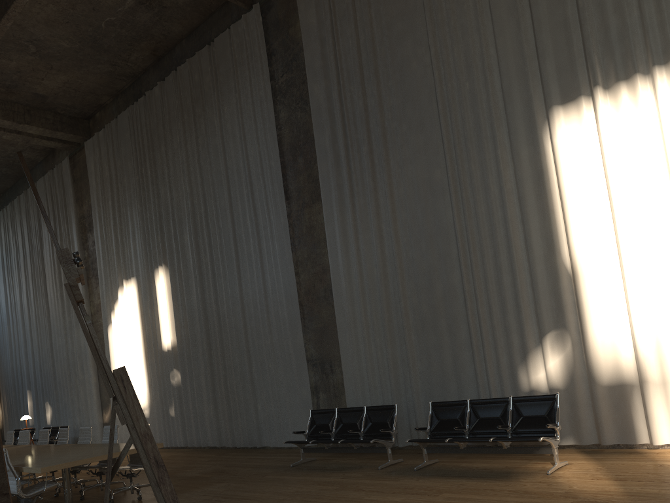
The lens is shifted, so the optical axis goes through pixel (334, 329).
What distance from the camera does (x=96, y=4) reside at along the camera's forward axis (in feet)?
38.2

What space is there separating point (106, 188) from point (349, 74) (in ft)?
28.4

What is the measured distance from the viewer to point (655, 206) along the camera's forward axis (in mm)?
6707

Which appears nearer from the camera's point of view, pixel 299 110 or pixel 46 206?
pixel 299 110

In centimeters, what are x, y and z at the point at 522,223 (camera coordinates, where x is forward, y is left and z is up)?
(787, -257, 145)

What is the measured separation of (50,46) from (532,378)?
40.9 feet

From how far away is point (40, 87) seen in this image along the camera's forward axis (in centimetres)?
1441

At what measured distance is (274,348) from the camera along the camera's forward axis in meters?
11.3

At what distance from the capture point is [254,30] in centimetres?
1131

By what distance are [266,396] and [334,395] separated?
1688mm

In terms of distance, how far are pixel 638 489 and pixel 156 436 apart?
11664 millimetres

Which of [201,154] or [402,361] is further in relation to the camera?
[201,154]

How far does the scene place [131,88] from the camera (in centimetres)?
1481

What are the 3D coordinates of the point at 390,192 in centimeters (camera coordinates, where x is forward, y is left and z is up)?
(920, -88, 219)

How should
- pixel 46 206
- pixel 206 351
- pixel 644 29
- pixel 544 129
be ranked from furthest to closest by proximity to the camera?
pixel 46 206, pixel 206 351, pixel 544 129, pixel 644 29

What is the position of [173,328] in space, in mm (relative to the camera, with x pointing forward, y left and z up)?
(13641, 3842, 21)

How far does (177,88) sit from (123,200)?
3.37 metres

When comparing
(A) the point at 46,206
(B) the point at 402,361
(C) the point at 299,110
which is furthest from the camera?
(A) the point at 46,206

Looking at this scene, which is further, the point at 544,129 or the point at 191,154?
the point at 191,154

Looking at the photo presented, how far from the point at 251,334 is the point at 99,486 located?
13.6 feet

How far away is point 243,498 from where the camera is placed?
724 centimetres

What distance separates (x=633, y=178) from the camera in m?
6.85

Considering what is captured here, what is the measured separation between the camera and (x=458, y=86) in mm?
8348
